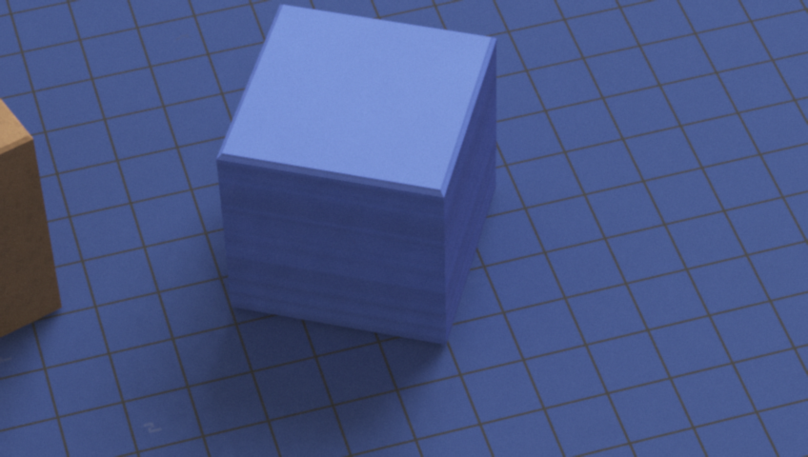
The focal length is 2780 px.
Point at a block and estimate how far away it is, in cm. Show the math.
Location: (359, 172)
Endpoints: (329, 324), (383, 20)
Span in the image = √((383 - 329)² + (324 - 20)²) = 309 px
True span ≈ 6.8 cm
Depth = focal length · true span / span in the image = 2780 · 6.8 / 309 = 61.2 cm
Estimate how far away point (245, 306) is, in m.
0.62
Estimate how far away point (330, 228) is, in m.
0.59
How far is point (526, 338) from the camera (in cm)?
61.1
